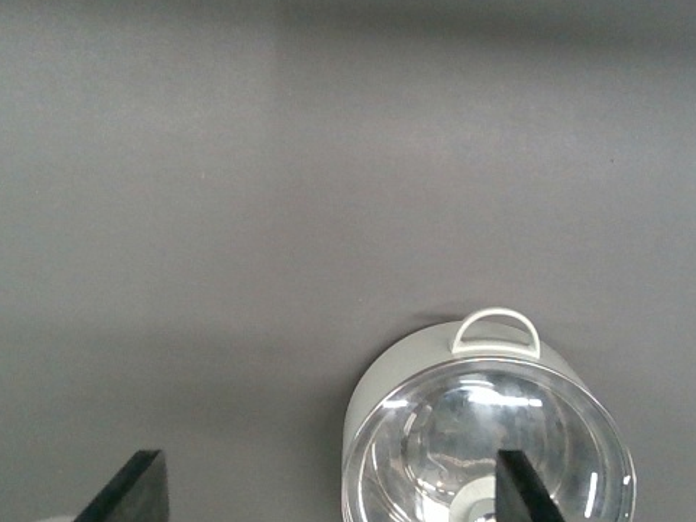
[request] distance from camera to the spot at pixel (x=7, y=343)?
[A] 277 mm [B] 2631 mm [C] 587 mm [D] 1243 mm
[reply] C
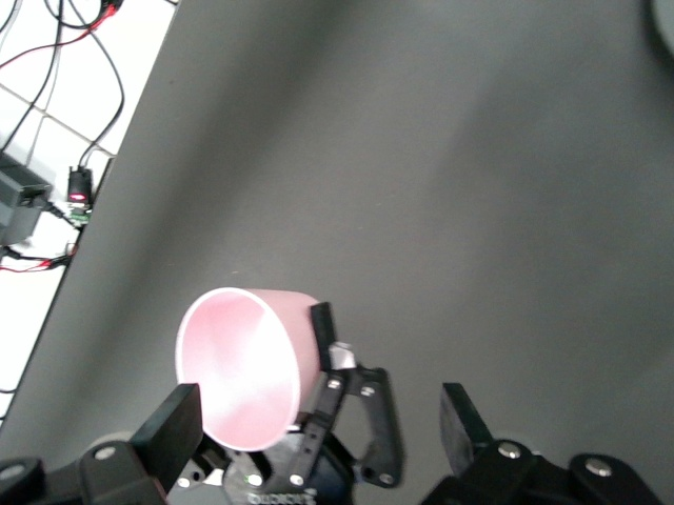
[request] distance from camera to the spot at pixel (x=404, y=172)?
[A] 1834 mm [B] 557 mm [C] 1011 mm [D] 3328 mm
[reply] B
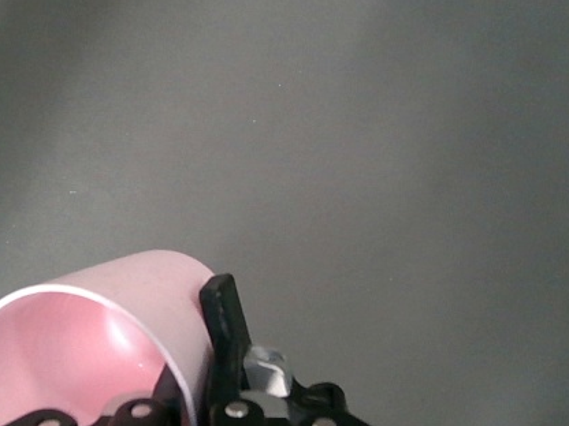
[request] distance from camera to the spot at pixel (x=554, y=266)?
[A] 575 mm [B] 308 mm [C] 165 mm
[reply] A
